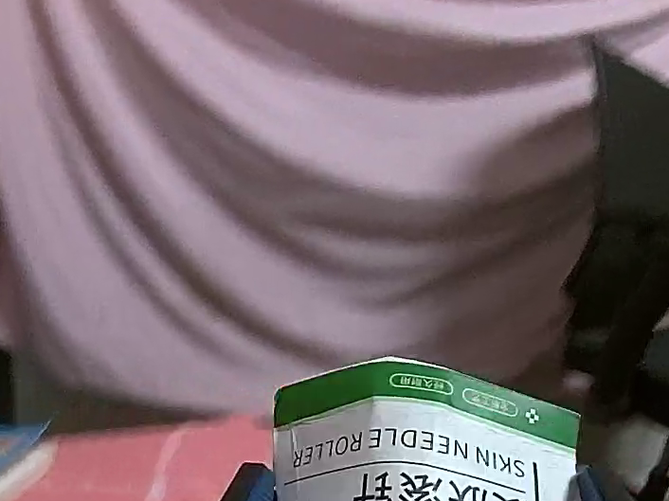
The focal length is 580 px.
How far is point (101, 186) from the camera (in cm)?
90.5
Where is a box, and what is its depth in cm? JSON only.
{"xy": [429, 489], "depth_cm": 9.7}
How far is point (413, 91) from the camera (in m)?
1.013
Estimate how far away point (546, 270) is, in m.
1.124
